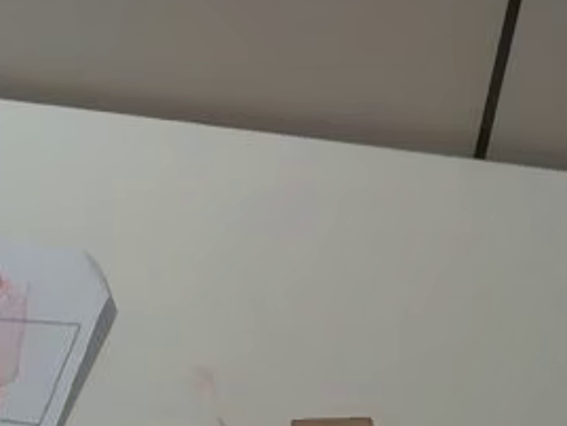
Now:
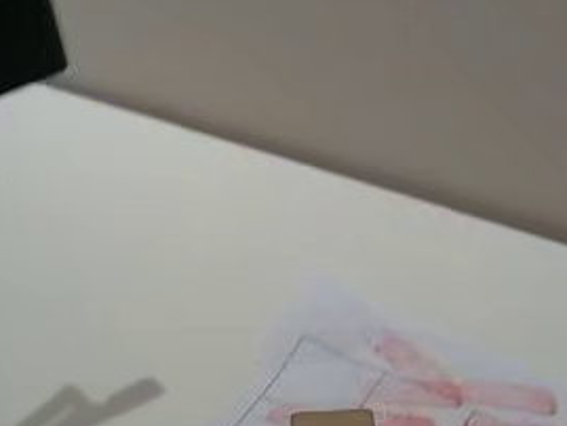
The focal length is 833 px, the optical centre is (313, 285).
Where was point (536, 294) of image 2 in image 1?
out of view
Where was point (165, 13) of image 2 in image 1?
out of view
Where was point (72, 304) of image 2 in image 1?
out of view
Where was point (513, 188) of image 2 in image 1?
out of view
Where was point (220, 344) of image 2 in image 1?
out of view
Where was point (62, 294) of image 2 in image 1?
out of view
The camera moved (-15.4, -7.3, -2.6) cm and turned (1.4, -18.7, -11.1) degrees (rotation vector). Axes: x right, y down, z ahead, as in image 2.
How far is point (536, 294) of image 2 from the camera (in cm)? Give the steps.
Same point in image 1: out of view, so can't triangulate
Estimated depth ≈ 36.8 cm
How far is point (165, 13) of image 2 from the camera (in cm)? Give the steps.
Same point in image 1: out of view, so can't triangulate
Estimated depth ≈ 43.6 cm
